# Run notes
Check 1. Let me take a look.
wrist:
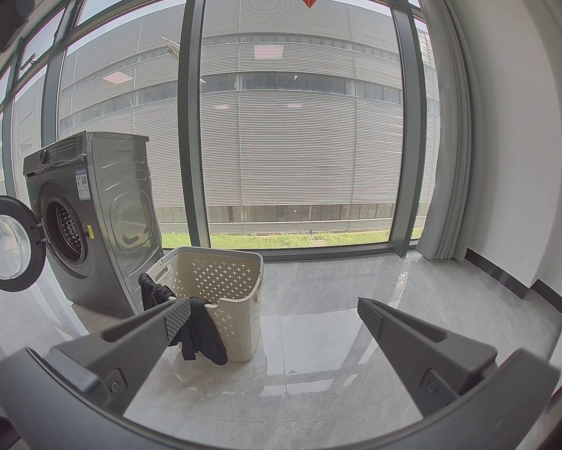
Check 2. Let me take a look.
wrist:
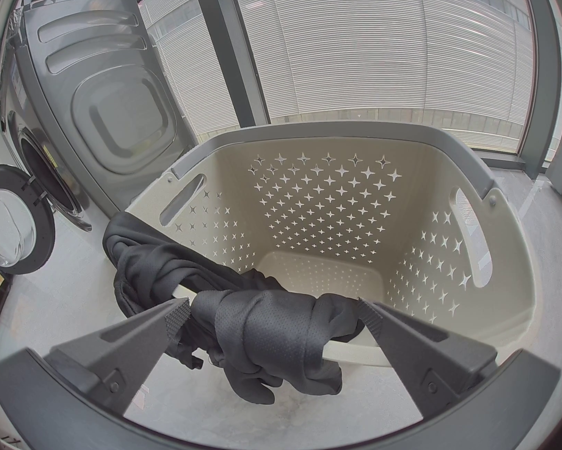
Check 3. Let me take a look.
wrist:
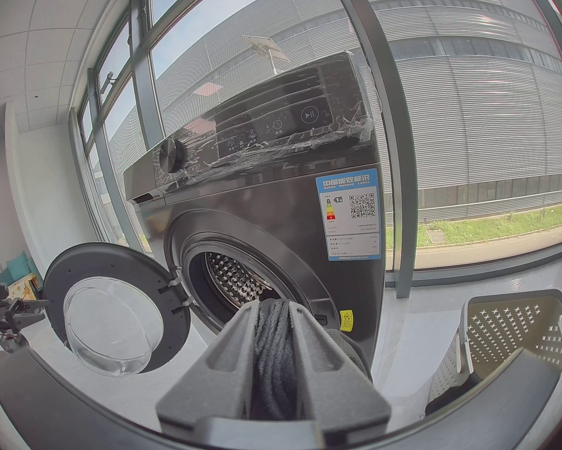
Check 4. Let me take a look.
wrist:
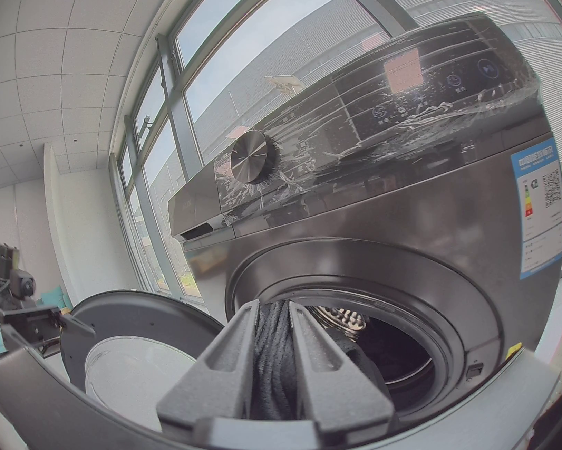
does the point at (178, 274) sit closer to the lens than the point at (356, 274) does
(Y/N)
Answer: N
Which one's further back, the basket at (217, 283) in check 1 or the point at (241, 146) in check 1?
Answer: point at (241, 146) in check 1
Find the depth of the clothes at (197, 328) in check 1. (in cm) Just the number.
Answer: 44.5
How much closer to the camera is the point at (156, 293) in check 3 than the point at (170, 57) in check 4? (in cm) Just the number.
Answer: 72.4
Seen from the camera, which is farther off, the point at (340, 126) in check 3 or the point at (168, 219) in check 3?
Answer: point at (168, 219) in check 3
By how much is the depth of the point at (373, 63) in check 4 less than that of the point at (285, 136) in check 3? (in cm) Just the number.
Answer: 7.2
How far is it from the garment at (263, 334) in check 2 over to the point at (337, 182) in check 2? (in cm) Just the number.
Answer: 25.5
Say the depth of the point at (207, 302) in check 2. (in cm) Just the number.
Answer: 12.3
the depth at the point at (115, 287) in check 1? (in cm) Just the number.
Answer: 55.7
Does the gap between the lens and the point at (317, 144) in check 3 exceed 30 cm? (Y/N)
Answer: N
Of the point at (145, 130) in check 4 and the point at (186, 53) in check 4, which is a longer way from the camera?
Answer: point at (145, 130) in check 4
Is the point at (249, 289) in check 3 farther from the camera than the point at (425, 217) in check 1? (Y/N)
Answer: N
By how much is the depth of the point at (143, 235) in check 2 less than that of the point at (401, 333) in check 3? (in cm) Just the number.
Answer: 45.3
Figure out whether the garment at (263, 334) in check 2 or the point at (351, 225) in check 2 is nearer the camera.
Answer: garment at (263, 334) in check 2
